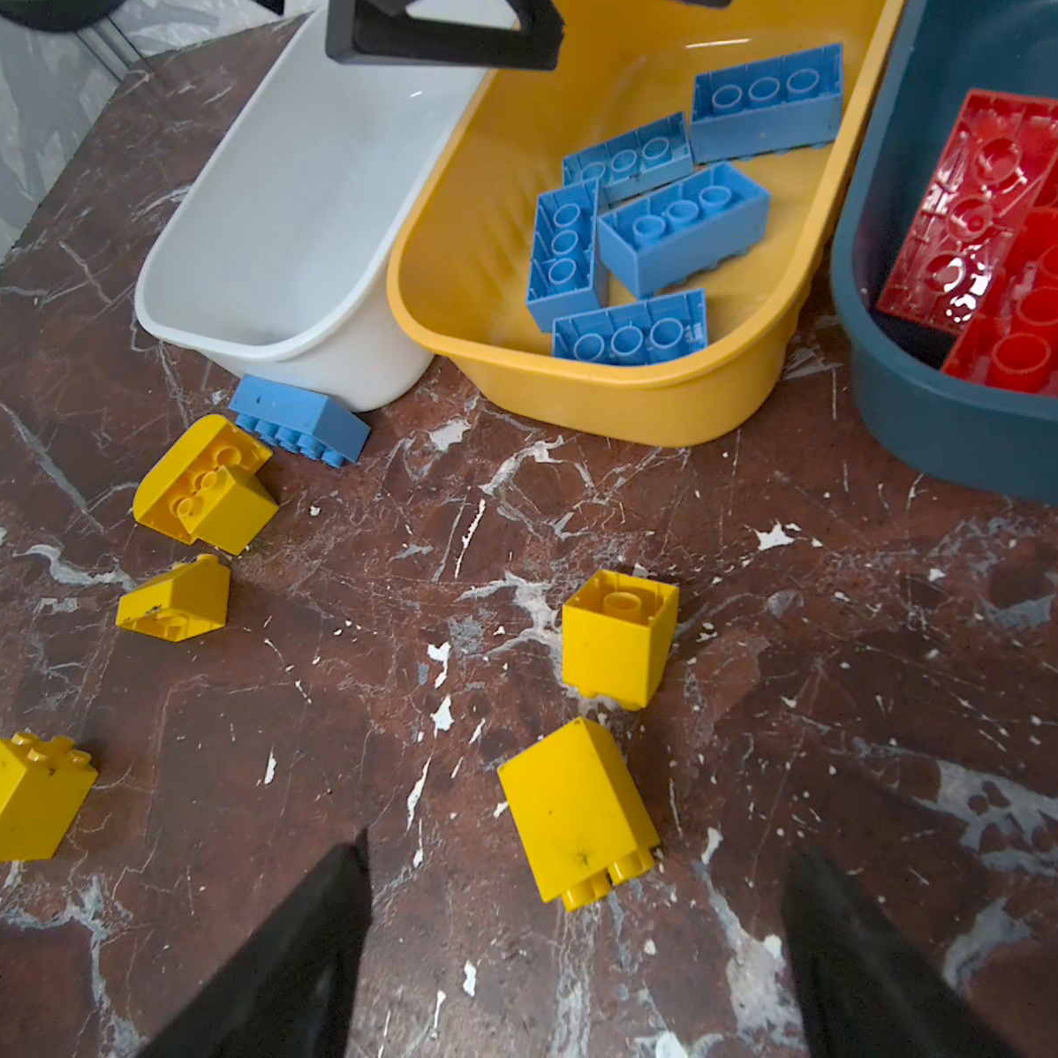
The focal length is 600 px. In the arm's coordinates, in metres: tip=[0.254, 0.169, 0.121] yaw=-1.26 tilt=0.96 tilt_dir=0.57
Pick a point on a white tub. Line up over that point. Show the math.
White tub: at (294, 225)
Where the gripper would land: (683, 853)
Offset right in the picture ≈ -0.206 m
Offset up in the picture ≈ 0.324 m
Picture right, in the arm's axes = (cos(yaw), sin(yaw)) = (cos(-1.26), sin(-1.26)) = (0.306, -0.952)
Picture up, in the arm's axes = (-sin(yaw), cos(yaw)) = (0.952, 0.306)
Move = offset right × picture right + offset up × picture up = -0.206 × (0.306, -0.952) + 0.324 × (0.952, 0.306) = (0.245, 0.295) m
New position = tip + move = (0.254, 0.169) + (0.245, 0.295) = (0.499, 0.464) m
Length of the move = √(0.245² + 0.295²) = 0.383 m
Lined up before moving (within 0.02 m)? 0.383 ≥ 0.02, so no
